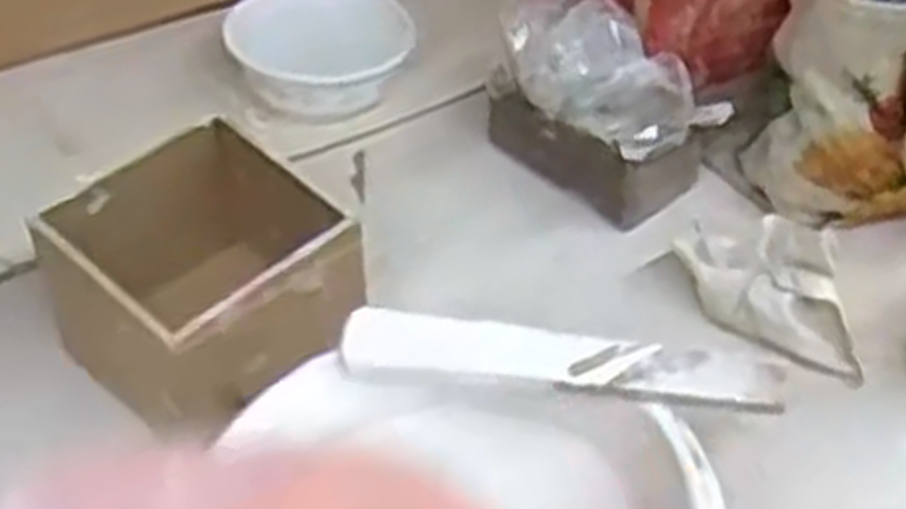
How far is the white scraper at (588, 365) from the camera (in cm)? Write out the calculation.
Edges: (342, 337), (783, 379)
True size ~ 20.2 cm
Apparent size = sqrt((783 - 342)**2 + (379 - 337)**2) = 443 px
Focal length ~ 1400 px
Distance = focal length * true size / apparent size = 1400 * 20.2 / 443 = 63.8 cm
